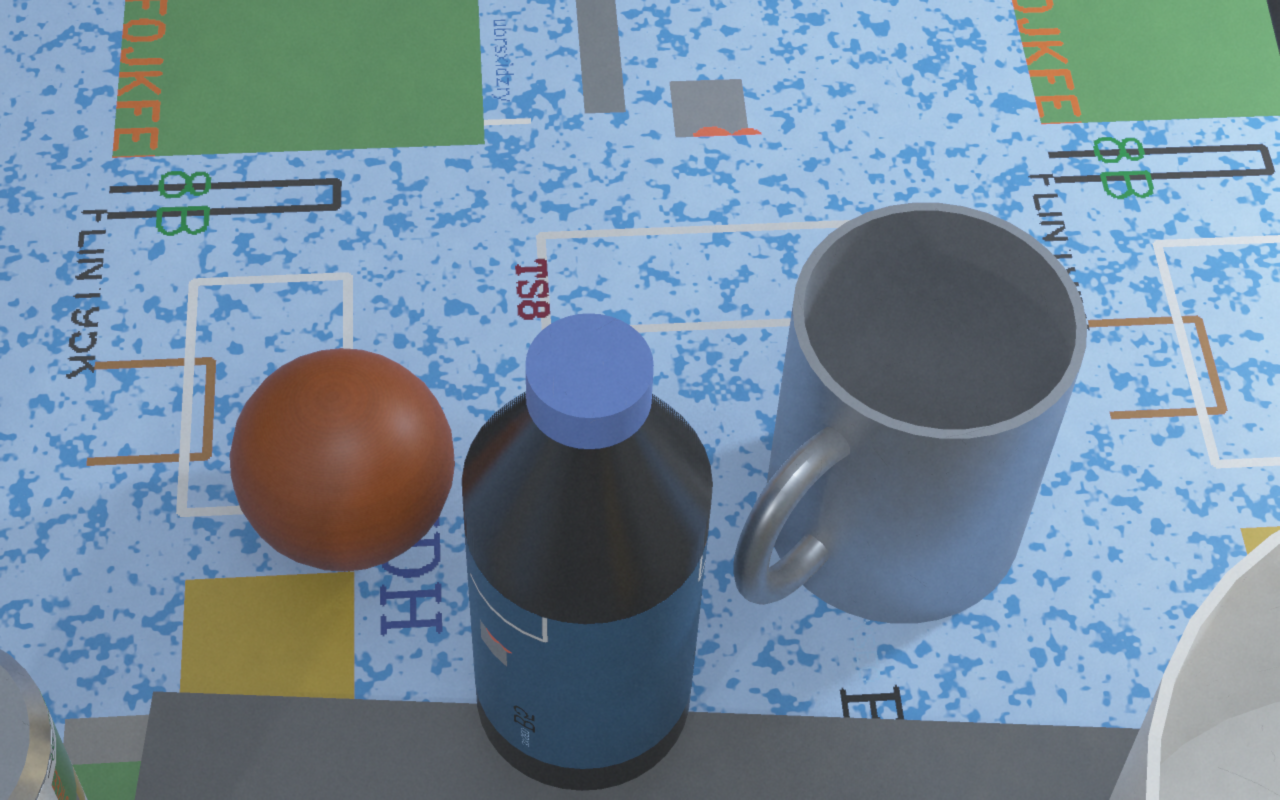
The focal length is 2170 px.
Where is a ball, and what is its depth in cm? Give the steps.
Pixel: (342, 459)
Edges: (263, 539), (421, 380)
Span in pixels = √((421 − 263)² + (539 − 380)²) = 224 px
True span ≈ 6.5 cm
Depth = focal length × true span ÷ span in pixels = 2170 × 6.5 ÷ 224 = 63.0 cm
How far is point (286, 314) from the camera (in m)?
0.720
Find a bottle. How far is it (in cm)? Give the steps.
Pixel: (585, 560)
Edges: (466, 559), (706, 544)
Span in pixels = √((706 − 466)² + (559 − 544)²) = 240 px
True span ≈ 6.2 cm
Depth = focal length × true span ÷ span in pixels = 2170 × 6.2 ÷ 240 = 56.1 cm
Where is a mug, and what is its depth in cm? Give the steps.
Pixel: (923, 358)
Edges: (872, 619), (965, 207)
Span in pixels = √((965 − 872)² + (619 − 207)²) = 422 px
True span ≈ 12.9 cm
Depth = focal length × true span ÷ span in pixels = 2170 × 12.9 ÷ 422 = 66.3 cm
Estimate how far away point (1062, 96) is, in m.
0.786
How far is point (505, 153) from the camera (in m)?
0.763
